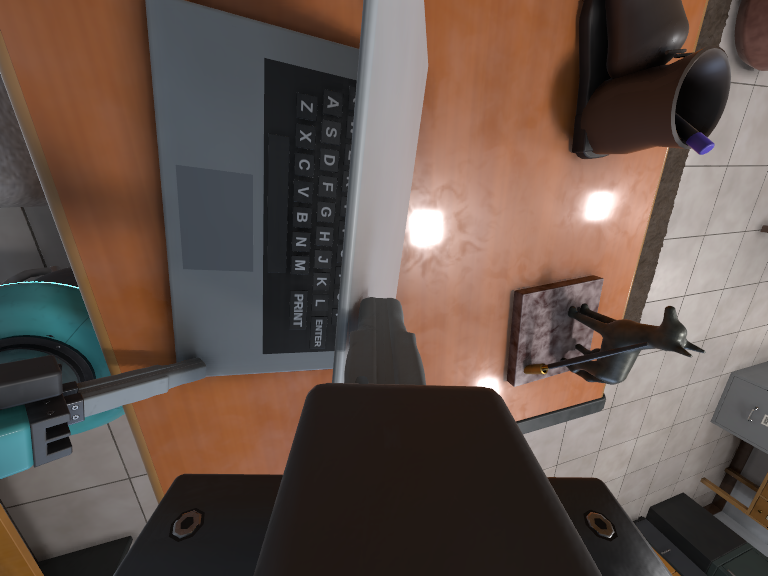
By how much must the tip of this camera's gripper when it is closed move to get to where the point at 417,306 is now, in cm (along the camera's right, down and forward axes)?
(4.9, 1.3, 25.8)

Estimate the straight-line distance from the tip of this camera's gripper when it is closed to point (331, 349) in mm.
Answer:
243

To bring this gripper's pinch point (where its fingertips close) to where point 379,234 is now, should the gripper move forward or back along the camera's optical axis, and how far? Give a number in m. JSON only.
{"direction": "forward", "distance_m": 0.020}

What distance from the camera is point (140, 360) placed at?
340 mm

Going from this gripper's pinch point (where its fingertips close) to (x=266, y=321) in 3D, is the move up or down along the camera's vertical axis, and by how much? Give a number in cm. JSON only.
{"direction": "down", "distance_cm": 2.6}

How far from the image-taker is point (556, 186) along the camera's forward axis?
0.43 m

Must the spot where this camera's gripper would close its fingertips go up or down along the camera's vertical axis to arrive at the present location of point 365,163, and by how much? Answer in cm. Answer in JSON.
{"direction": "up", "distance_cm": 6.4}

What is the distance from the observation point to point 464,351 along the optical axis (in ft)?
1.57

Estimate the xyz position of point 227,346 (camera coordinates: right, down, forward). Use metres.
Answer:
(-0.179, 0.067, 0.352)

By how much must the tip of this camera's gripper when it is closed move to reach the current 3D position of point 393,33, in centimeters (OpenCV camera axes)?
(0.6, -12.7, -3.1)

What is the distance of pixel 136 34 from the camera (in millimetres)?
259

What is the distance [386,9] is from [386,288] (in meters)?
0.19

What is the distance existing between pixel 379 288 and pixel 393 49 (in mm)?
139

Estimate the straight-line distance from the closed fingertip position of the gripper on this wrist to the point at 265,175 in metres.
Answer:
0.22

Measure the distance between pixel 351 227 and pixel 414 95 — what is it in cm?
17.7

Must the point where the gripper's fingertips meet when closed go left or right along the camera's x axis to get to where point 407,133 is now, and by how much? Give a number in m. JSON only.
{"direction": "right", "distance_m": 0.020}

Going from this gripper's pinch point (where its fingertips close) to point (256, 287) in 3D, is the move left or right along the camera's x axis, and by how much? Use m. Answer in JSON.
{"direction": "left", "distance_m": 0.139}

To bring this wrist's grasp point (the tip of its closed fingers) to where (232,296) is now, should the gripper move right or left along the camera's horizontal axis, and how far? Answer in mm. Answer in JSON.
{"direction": "left", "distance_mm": 164}

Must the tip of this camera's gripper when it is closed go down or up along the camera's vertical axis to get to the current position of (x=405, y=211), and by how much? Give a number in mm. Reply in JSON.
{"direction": "up", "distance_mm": 95}

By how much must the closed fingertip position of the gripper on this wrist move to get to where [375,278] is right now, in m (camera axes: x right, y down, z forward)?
(-0.003, -0.019, 0.032)
